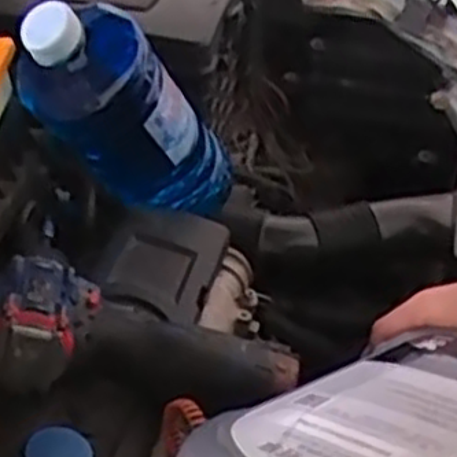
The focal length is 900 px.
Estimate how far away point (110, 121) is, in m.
0.679
